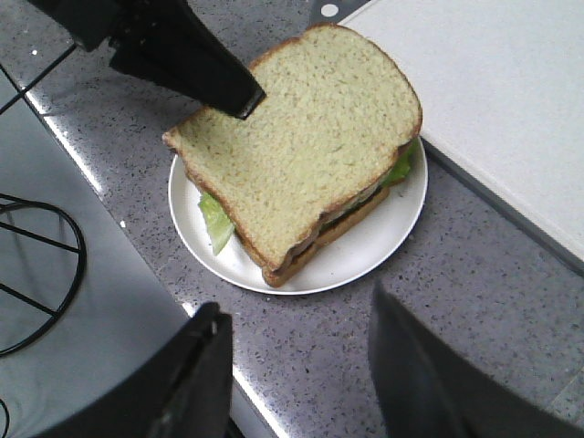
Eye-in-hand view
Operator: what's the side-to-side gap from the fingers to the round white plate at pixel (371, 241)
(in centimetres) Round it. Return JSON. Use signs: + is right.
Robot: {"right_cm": 5}
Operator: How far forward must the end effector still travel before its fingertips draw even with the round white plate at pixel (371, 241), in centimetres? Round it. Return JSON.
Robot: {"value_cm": 18}
